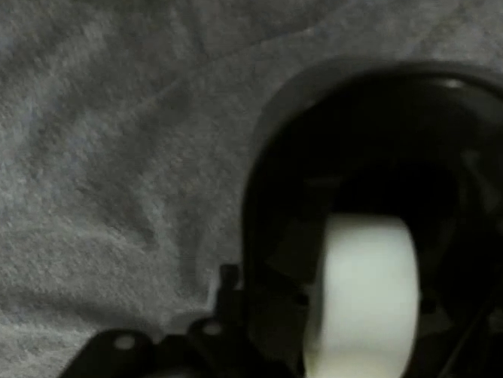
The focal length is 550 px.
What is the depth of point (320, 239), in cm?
11.8
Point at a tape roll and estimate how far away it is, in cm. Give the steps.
Location: (365, 297)
Opposite edges: (311, 294), (418, 306)
Apparent size = √((418 − 311)² + (306 − 294)²) = 108 px
True size ≈ 2.3 cm
Distance from the camera = focal length × true size ÷ apparent size = 550 × 2.3 ÷ 108 = 11.7 cm
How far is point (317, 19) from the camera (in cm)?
21.6
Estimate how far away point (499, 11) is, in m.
0.219
